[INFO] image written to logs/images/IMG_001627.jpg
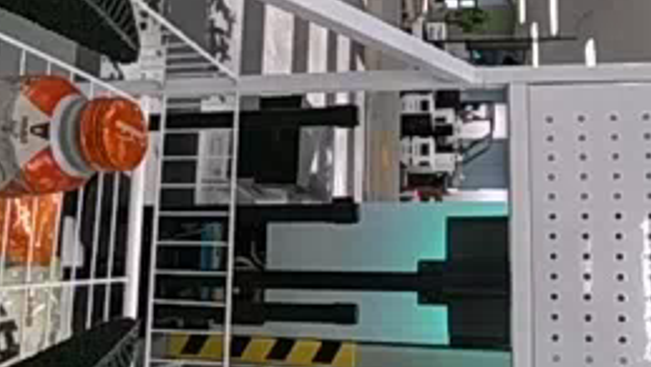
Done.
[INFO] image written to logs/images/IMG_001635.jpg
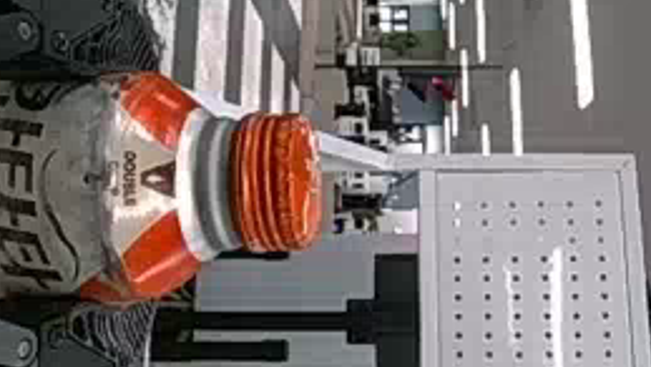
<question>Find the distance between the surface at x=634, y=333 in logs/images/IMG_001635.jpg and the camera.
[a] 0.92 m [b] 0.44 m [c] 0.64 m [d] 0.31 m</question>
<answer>b</answer>
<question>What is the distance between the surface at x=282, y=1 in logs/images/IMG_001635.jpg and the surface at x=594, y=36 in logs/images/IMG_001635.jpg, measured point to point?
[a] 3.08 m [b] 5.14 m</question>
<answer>a</answer>
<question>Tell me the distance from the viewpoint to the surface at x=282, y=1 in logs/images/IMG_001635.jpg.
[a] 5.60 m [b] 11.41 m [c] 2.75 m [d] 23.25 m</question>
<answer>a</answer>
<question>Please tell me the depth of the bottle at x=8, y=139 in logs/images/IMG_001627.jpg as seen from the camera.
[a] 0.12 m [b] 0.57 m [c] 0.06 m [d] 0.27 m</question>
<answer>d</answer>
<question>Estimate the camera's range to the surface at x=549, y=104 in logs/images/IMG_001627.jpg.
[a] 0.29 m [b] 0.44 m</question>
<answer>b</answer>
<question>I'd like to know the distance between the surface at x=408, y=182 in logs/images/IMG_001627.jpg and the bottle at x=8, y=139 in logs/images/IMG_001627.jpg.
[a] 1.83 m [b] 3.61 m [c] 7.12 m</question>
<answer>c</answer>
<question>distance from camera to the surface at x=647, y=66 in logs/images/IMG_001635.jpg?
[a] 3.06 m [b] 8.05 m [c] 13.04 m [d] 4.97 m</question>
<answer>a</answer>
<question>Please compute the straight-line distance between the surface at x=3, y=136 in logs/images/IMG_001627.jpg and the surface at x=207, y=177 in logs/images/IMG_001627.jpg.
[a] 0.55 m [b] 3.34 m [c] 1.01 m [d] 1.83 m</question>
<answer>d</answer>
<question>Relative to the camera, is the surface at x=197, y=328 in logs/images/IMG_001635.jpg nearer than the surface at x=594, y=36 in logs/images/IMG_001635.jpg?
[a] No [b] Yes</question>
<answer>b</answer>
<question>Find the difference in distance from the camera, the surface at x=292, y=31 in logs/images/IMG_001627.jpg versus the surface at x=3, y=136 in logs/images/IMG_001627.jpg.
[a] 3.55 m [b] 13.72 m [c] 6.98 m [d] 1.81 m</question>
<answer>a</answer>
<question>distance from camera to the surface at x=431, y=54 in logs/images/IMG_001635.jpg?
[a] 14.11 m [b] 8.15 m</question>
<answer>b</answer>
